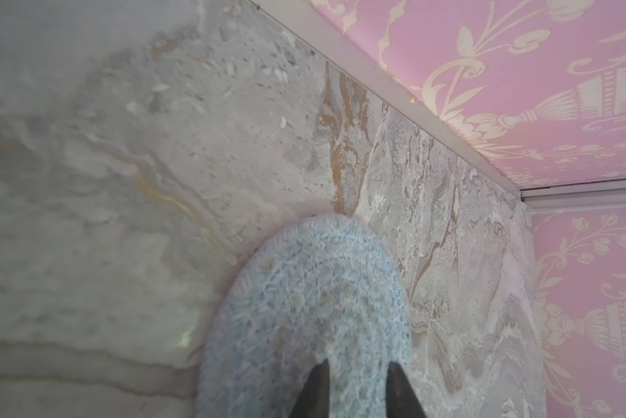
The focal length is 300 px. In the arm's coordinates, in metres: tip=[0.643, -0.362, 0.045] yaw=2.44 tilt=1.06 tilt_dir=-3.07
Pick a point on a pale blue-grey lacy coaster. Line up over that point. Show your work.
Pale blue-grey lacy coaster: at (304, 311)
Spot straight below the gripper: (304, 366)
Gap right in the image ≈ -0.005 m
Gap up in the image ≈ 0.020 m
Image right, in the arm's axes = (cos(yaw), sin(yaw)) = (cos(2.44), sin(2.44)) = (-0.764, 0.645)
Image up, in the arm's axes = (-sin(yaw), cos(yaw)) = (-0.645, -0.764)
Move = gap right * image right + gap up * image up = -0.005 * (-0.764, 0.645) + 0.020 * (-0.645, -0.764) = (-0.009, -0.019) m
Target = tip + move = (0.643, -0.362) + (-0.009, -0.019) = (0.634, -0.381) m
Distance to move = sqrt((-0.009)^2 + (-0.019)^2) = 0.021 m
Lined up before moving (within 0.02 m)? 0.021 >= 0.02, so no
